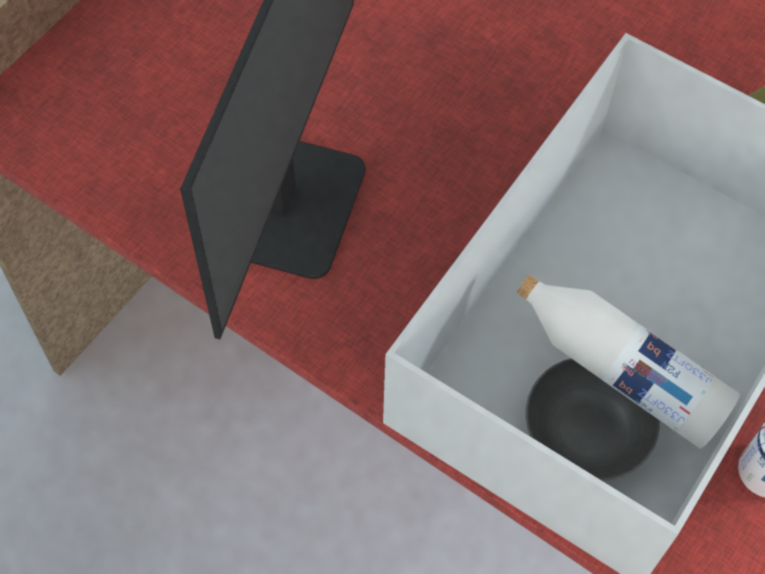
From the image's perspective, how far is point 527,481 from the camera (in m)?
1.62

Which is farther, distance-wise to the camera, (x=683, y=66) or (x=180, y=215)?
(x=180, y=215)

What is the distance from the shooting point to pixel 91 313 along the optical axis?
2.75 metres

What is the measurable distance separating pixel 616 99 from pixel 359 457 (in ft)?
3.54

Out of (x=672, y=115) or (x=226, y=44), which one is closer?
(x=672, y=115)

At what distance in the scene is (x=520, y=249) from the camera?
1.90 metres

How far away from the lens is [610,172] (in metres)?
1.96

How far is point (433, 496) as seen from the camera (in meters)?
2.67

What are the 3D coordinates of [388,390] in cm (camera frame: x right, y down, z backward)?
(0.8, 13.2, -166.1)

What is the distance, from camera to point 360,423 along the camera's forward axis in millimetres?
2739

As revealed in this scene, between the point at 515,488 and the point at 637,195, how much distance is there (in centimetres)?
52.8

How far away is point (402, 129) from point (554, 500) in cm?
66.1

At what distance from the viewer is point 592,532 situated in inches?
63.88

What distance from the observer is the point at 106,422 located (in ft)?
8.97

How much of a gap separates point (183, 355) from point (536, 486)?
1.35 meters

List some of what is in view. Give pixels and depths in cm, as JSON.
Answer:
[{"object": "bowl", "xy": [590, 422], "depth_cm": 176.5}, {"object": "bottle", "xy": [632, 359], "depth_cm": 166.1}]

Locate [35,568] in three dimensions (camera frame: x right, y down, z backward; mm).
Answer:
(-691, 561, -2584)

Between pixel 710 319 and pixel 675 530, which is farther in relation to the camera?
pixel 710 319
